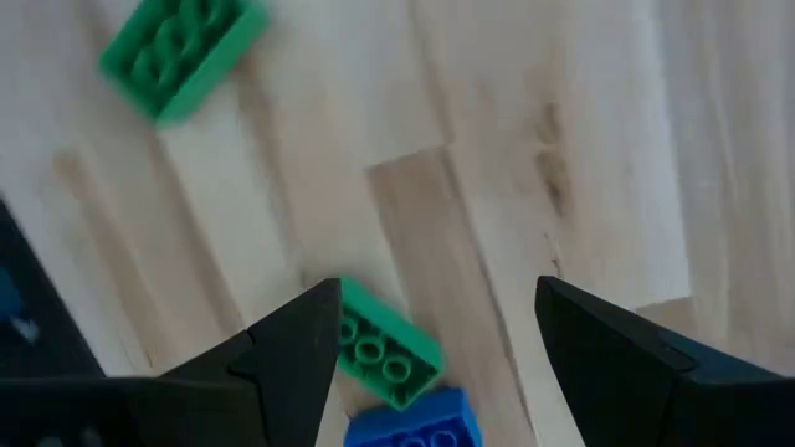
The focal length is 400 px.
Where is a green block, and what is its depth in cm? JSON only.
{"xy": [390, 355], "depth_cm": 18.8}
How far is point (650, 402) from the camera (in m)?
0.063
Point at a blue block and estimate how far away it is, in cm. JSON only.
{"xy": [437, 424], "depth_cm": 19.9}
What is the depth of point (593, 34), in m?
0.161
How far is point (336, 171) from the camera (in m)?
0.185
